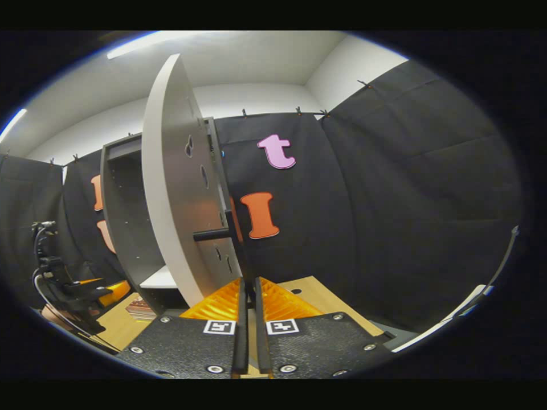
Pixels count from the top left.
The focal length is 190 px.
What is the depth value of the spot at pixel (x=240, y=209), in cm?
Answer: Around 110.9 centimetres.
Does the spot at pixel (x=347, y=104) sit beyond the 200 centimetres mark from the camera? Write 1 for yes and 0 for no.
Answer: 0
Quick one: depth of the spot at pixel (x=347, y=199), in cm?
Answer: Around 120.7 centimetres.
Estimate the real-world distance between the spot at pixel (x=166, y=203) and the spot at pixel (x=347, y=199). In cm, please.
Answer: Around 126.1 centimetres.
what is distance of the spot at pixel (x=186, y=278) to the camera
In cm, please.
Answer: Around 10.0 centimetres.
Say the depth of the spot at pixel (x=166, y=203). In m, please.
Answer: Around 0.095 metres.
